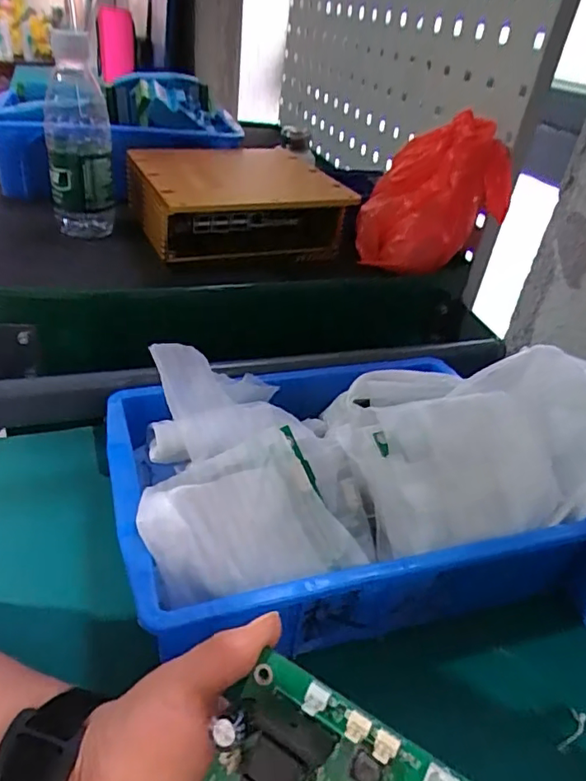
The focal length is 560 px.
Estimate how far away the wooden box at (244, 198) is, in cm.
57.7
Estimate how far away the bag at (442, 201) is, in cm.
51.5
